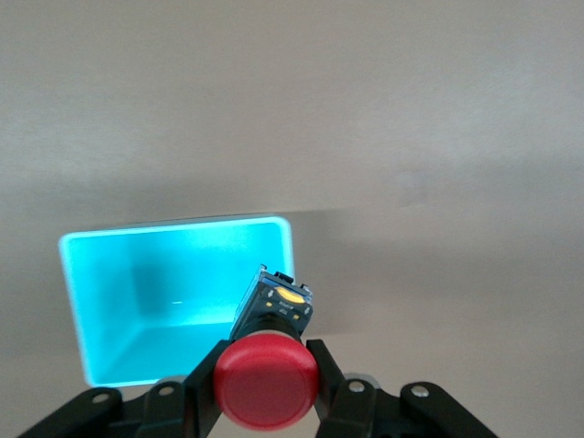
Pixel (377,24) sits 10.6 inches from the camera.
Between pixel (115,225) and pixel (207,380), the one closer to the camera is pixel (207,380).
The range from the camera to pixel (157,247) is 11.6 inches.
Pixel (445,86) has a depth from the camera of 11.0 inches.
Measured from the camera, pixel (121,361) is 10.3 inches away.
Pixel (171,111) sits 10.9 inches from the camera.
